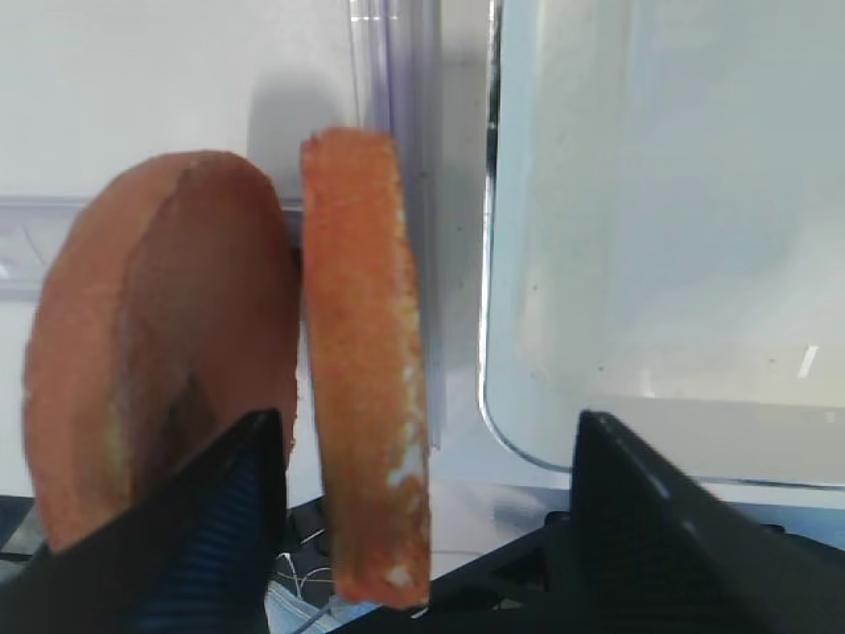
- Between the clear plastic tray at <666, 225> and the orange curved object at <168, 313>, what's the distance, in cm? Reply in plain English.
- Roughly 12.6cm in a straight line.
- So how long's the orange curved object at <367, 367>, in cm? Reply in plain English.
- Looks like 8.3cm.
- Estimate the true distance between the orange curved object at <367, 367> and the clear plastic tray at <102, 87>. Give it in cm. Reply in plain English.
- Roughly 12.7cm in a straight line.
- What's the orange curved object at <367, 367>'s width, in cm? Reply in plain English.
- Best guess: 1.6cm.
